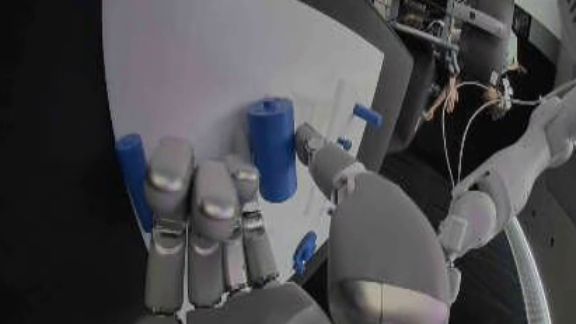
Tell me the distance from the viewpoint to the blue cylinder seen at (271, 119).
A. 0.05 metres
B. 0.08 metres
C. 0.12 metres

C

Measured side to side, is the blue cylinder seen at (271, 119) larger than 0.02 metres?
A. Yes
B. No

A

